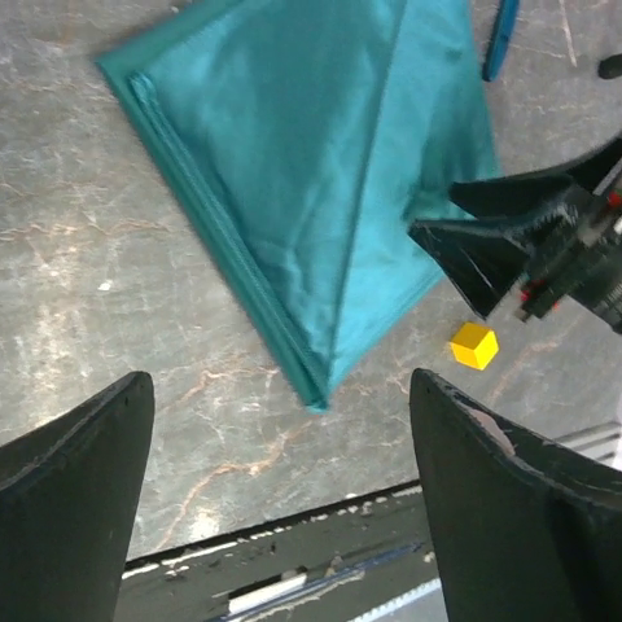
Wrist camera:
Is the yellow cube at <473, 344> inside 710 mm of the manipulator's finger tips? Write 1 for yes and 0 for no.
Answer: 1
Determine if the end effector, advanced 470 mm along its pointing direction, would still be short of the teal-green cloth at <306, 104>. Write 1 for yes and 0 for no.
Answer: 0
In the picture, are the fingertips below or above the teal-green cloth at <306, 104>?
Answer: below
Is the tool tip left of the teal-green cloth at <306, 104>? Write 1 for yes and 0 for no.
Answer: 1
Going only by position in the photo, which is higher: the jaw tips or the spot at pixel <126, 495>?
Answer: the jaw tips
